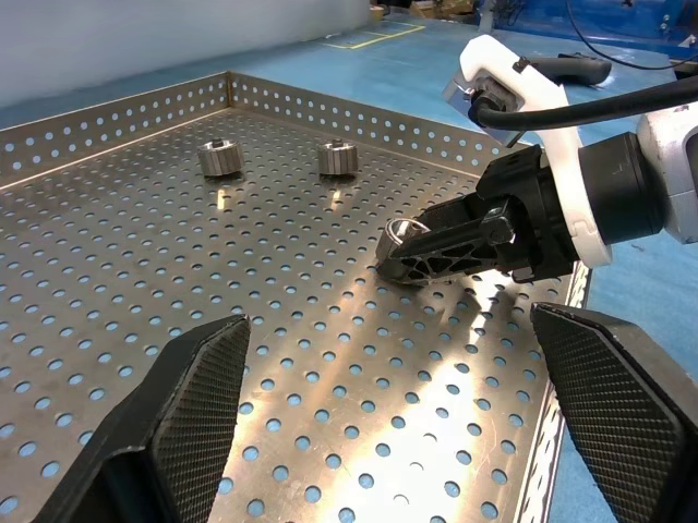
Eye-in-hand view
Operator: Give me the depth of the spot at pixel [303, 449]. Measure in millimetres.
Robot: 176
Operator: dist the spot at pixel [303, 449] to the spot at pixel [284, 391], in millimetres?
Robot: 29
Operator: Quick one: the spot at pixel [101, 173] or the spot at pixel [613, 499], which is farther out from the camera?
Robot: spot at pixel [101, 173]
